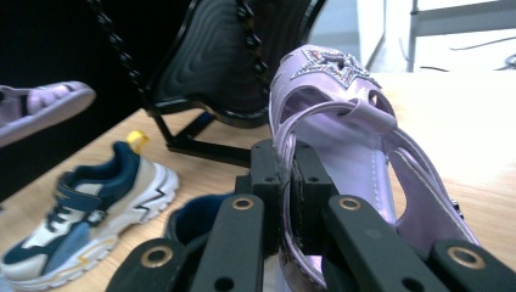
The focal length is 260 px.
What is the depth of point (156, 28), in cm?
134.9
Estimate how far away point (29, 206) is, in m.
0.478
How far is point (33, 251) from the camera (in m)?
0.306
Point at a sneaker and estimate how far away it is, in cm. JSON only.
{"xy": [113, 195], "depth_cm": 32.4}
